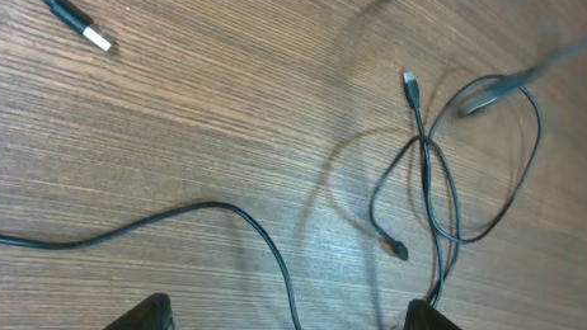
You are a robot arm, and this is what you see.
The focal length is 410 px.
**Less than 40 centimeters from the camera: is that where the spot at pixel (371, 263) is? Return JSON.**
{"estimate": true}

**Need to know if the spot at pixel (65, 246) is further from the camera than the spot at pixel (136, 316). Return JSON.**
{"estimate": true}

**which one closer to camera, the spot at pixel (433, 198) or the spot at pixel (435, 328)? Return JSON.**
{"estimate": "spot at pixel (435, 328)"}

